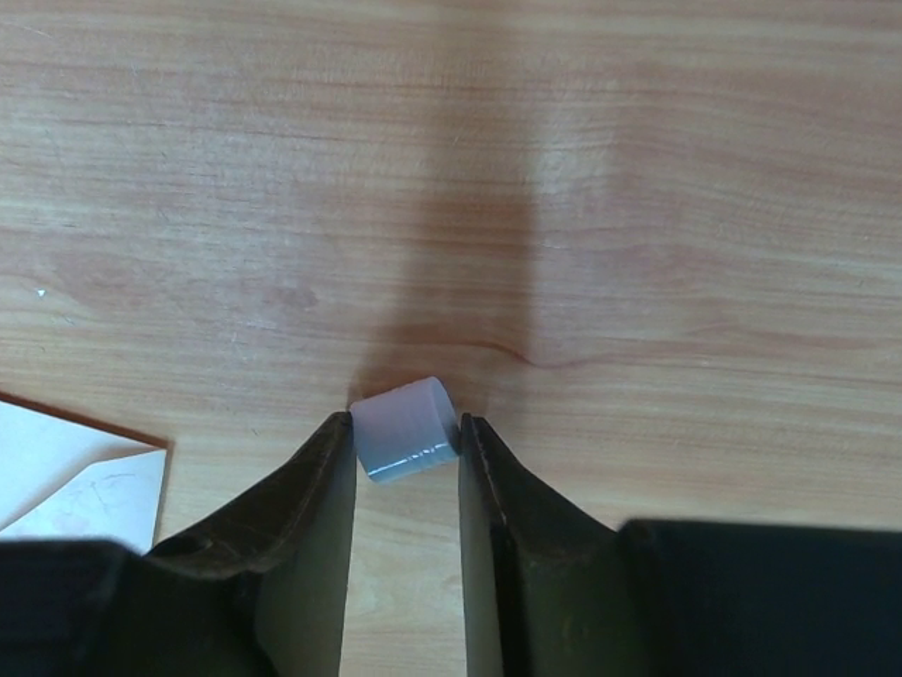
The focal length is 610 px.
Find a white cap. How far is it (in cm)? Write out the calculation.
Pixel: (406, 422)
Opposite edges: (392, 390), (418, 469)
Apparent size = √((418 - 392)² + (469 - 390)²) = 83 px
Actual size ≈ 2.0 cm
Depth = focal length · actual size / apparent size = 610 · 2.0 / 83 = 14.7 cm
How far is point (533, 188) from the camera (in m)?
0.13
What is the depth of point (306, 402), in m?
0.15
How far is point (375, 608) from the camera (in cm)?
18.4
